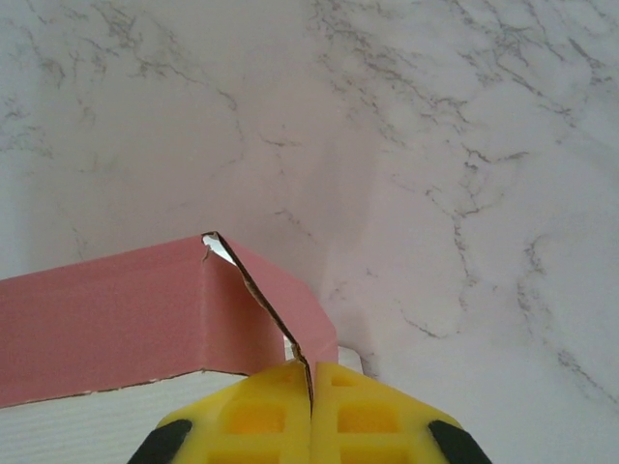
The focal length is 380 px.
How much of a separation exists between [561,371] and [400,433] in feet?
0.521

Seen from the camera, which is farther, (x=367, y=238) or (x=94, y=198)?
(x=94, y=198)

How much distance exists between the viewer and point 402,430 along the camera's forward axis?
6.2 cm

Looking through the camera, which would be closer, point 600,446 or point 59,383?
point 59,383

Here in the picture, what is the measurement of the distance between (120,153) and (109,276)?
0.625ft

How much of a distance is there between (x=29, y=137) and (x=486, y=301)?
0.303 meters

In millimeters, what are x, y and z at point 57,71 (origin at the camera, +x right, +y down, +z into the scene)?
(-171, -111, 255)

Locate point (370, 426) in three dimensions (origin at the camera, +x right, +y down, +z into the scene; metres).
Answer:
(0.012, 0.036, 0.071)

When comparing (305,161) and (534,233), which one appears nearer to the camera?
(534,233)

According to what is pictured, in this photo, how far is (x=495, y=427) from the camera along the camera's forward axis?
7.12 inches

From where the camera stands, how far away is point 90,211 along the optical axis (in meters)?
0.241

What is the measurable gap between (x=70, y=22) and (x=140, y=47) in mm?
61

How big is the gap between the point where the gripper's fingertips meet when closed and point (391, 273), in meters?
0.113

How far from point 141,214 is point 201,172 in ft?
0.152

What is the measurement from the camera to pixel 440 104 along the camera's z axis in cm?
19.8

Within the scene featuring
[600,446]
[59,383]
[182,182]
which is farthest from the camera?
[182,182]

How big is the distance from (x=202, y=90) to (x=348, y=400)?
0.692 ft

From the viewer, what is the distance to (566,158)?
0.602 ft

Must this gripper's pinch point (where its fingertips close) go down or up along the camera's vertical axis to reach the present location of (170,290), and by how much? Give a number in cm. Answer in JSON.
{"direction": "up", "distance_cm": 2.5}

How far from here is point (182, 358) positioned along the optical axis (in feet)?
0.219

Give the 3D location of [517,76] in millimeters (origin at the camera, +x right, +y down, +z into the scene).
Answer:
(106, -80, 191)

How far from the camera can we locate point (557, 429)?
0.175 m

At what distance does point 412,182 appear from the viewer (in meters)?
0.198

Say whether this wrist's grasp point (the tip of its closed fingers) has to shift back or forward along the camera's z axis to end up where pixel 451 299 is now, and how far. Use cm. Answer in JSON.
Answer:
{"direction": "forward", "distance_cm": 9.7}

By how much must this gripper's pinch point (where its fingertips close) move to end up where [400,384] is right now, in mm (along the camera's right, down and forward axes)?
(46, 39, 99)

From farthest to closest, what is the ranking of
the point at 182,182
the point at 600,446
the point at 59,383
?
the point at 182,182
the point at 600,446
the point at 59,383

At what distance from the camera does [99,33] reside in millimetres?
250
